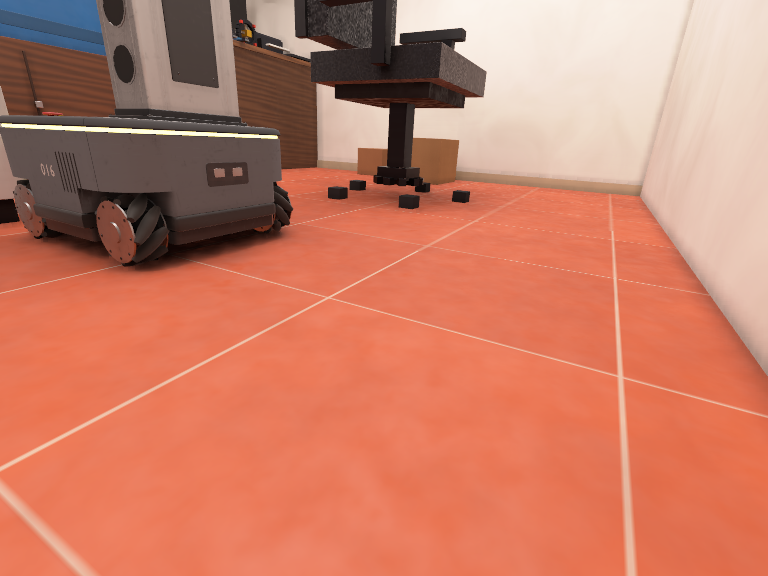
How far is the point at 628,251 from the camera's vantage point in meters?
0.97

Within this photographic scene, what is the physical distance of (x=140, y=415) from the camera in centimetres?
33.5

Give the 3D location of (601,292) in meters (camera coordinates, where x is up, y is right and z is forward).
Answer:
(-0.008, 0.385, 0.678)

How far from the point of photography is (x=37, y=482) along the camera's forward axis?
0.877 feet

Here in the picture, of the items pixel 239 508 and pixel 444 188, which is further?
pixel 444 188

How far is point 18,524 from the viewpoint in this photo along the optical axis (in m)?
0.24

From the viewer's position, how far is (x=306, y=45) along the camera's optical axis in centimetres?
295.5

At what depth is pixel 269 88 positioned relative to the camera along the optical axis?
2620 millimetres

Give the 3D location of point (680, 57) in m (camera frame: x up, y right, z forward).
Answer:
(1.132, 1.456, 1.882)

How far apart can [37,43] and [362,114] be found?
1.85 meters

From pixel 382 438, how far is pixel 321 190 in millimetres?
1643

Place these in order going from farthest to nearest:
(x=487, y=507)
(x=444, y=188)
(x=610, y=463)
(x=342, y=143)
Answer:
(x=342, y=143), (x=444, y=188), (x=610, y=463), (x=487, y=507)

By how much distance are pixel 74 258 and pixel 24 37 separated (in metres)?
1.58

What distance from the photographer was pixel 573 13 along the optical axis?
2.12 m

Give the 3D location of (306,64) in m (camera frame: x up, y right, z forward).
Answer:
(1.669, -0.579, 2.860)

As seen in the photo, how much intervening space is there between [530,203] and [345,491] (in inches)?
66.50

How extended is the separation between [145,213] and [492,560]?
0.74 meters

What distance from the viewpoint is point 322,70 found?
4.662ft

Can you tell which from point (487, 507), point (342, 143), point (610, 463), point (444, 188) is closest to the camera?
point (487, 507)

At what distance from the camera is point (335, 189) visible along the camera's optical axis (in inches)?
61.56

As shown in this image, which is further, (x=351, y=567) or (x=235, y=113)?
(x=235, y=113)

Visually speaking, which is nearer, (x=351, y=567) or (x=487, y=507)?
(x=351, y=567)

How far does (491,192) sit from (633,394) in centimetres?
180.9
